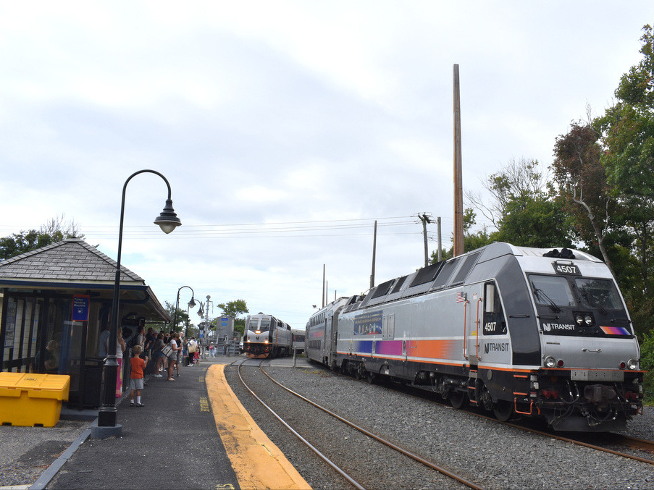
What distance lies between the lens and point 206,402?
544 inches

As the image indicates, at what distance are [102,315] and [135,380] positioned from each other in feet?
5.46

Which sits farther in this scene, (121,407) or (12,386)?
(121,407)

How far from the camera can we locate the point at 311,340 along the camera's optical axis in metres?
37.9

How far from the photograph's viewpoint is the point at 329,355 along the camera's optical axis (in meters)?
28.5

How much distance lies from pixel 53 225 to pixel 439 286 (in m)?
41.2

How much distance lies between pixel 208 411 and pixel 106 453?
15.4 feet

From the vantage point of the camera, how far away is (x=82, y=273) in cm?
1099

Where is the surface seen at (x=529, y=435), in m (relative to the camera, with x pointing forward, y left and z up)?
(9.49, -3.64, -3.42)

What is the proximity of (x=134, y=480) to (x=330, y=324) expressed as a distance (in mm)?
23011

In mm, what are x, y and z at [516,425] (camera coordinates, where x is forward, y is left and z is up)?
(10494, -3754, -3581)

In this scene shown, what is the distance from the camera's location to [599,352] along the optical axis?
911 centimetres

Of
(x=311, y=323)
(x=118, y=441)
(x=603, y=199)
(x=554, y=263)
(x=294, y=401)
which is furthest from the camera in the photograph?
(x=311, y=323)

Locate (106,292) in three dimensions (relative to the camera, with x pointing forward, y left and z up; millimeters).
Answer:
(11977, 4907, -1049)

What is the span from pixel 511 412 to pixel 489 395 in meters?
0.53

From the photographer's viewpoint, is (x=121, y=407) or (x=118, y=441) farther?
(x=121, y=407)

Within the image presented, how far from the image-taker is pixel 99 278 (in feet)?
35.5

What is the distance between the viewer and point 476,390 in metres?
11.1

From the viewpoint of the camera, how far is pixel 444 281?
1342cm

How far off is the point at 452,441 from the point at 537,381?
70.9 inches

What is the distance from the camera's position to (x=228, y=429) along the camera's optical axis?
390 inches

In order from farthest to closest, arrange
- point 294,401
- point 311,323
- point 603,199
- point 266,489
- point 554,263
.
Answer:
point 311,323 → point 603,199 → point 294,401 → point 554,263 → point 266,489
